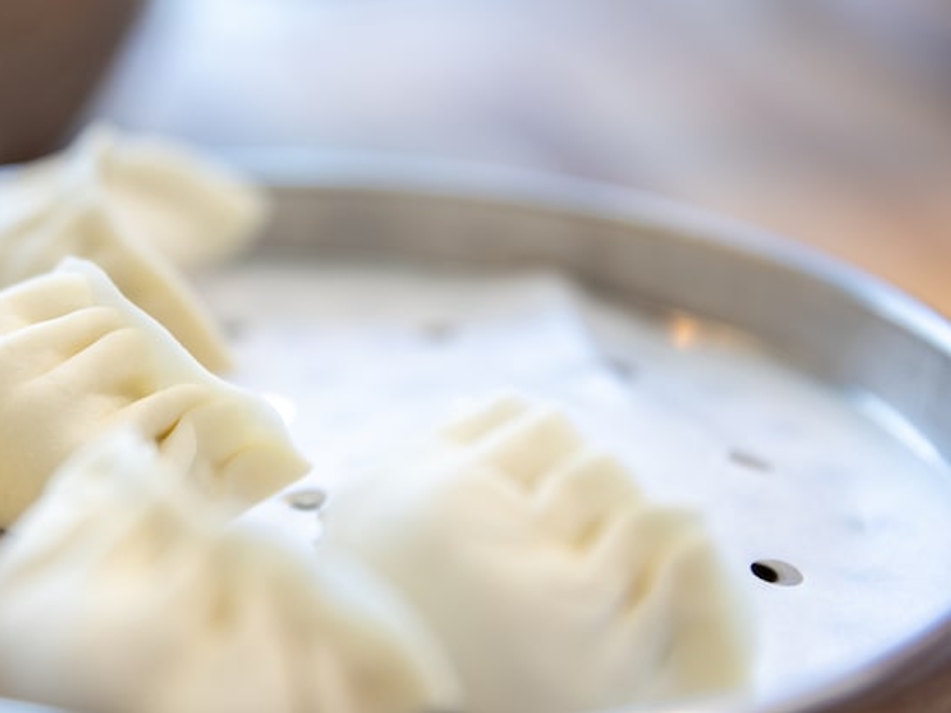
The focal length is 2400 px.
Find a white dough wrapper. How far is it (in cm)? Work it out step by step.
Location: (546, 569)
Edge pixels: (357, 479), (746, 675)
Apparent size = √((746 - 357)² + (675 - 479)²) = 436 px
True size ≈ 6.7 cm
Depth = focal length · true size / apparent size = 2400 · 6.7 / 436 = 36.9 cm
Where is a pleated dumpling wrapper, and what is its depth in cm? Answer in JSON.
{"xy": [190, 613], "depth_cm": 34.2}
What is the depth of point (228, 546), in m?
0.352
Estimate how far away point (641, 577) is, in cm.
37.2
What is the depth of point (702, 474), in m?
0.466
